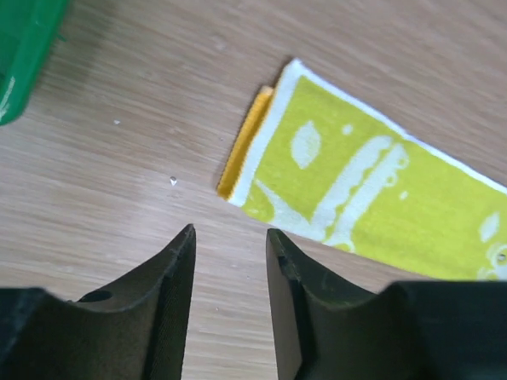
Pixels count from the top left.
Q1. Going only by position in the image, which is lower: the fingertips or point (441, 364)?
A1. point (441, 364)

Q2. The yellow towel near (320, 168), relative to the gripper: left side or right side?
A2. right

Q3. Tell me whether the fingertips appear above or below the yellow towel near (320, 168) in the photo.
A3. below

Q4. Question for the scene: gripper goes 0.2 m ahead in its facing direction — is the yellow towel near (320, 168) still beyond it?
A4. no

